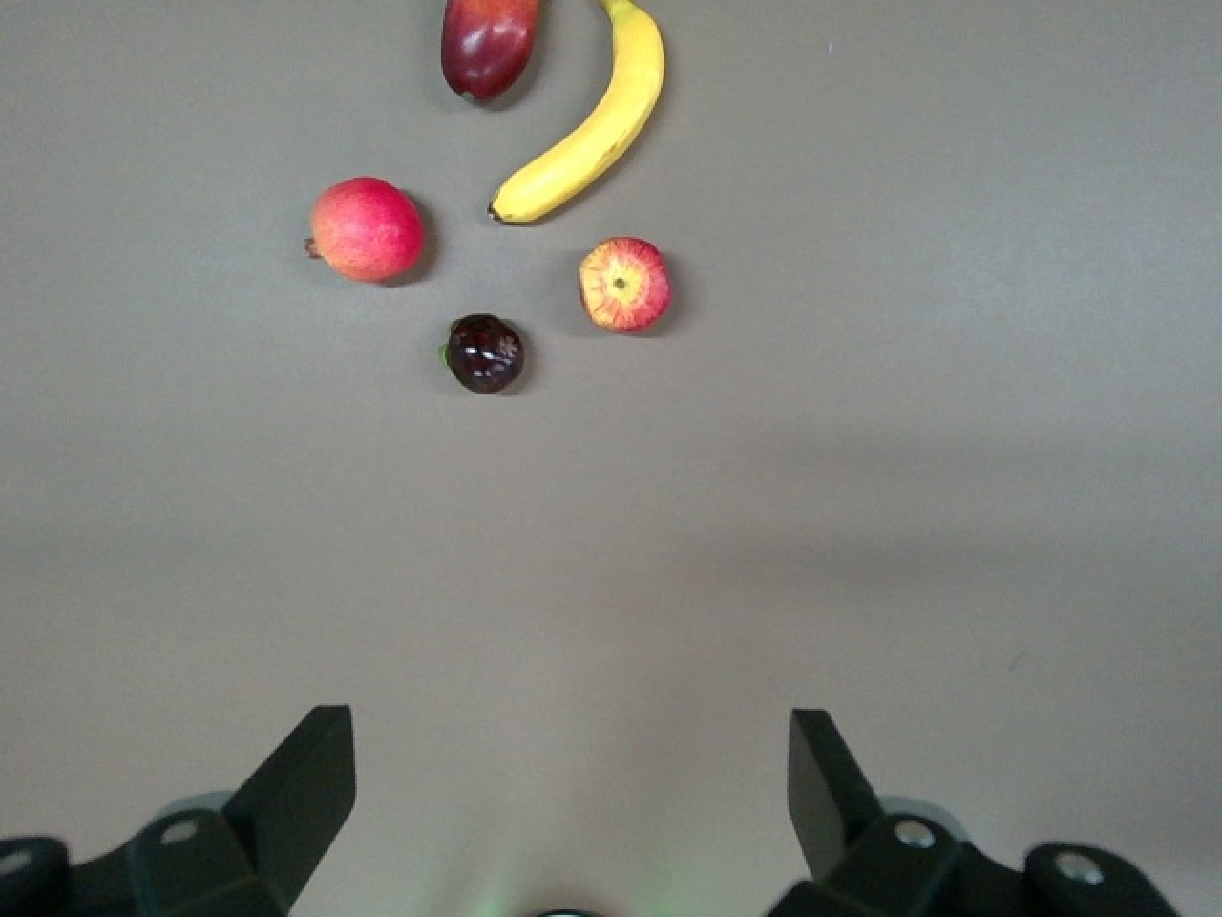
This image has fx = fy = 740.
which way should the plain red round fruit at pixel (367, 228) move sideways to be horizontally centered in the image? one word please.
Right.
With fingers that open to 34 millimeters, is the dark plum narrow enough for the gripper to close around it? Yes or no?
No.
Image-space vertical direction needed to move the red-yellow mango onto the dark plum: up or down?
Down.
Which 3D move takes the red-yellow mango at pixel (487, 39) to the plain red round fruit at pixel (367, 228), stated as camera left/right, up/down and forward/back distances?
88 millimeters to the left, 130 millimeters down, 12 millimeters forward.
